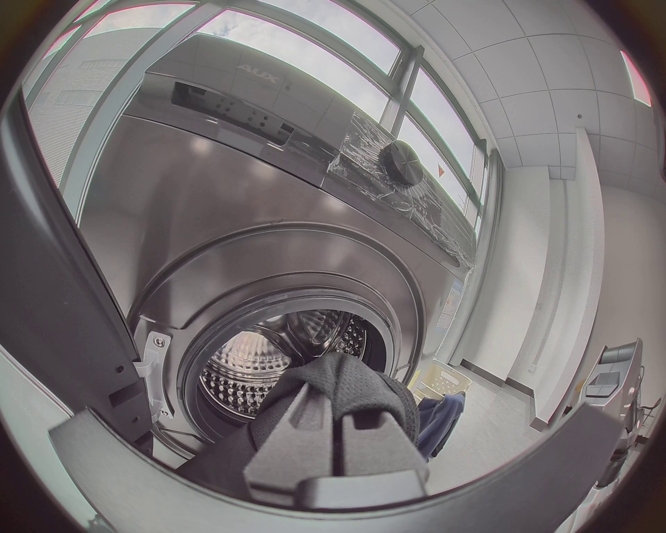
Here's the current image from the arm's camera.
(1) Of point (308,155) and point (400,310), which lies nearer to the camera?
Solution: Point (308,155).
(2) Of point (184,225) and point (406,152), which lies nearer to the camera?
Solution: Point (184,225).
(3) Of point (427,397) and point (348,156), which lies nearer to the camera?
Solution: Point (348,156).
